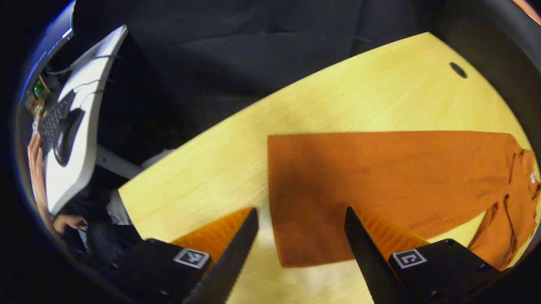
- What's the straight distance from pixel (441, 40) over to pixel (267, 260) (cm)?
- roughly 67.1 cm
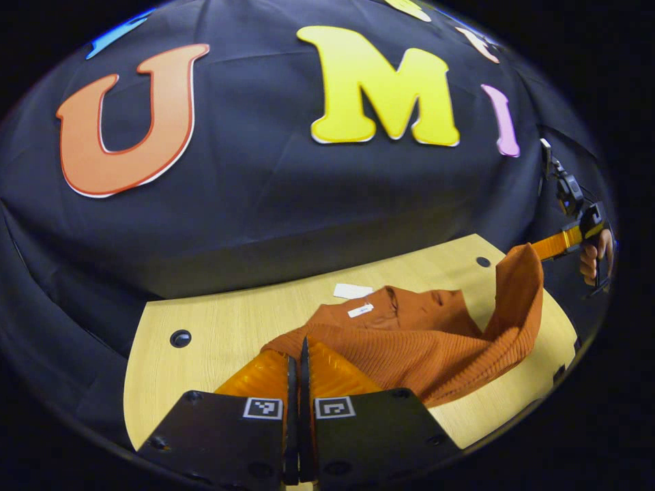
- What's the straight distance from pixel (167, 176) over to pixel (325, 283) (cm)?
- roughly 42.5 cm
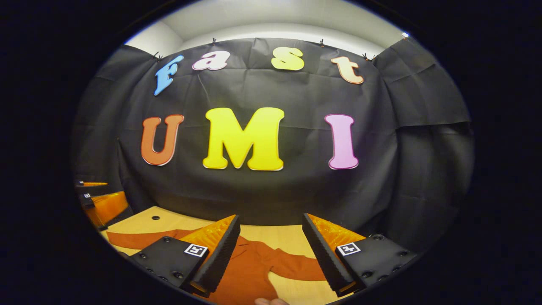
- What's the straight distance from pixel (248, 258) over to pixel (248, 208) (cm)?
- roughly 27.4 cm
